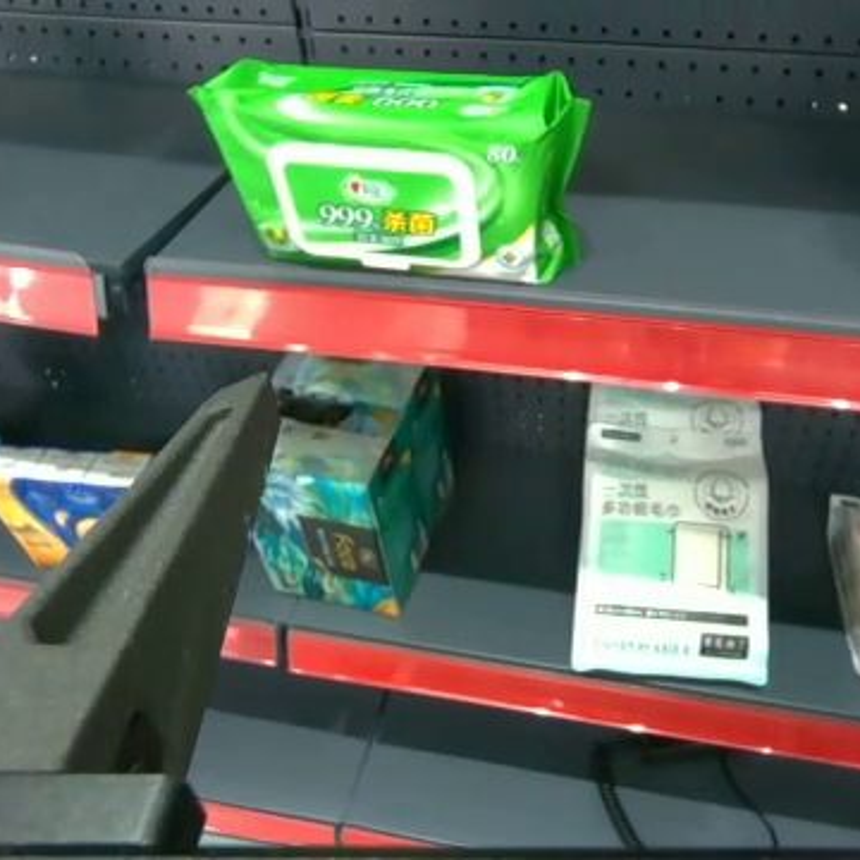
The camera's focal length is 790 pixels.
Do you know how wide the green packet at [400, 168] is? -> 10 cm.
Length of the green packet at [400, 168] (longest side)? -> 18 cm.
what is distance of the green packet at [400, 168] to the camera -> 39 cm.
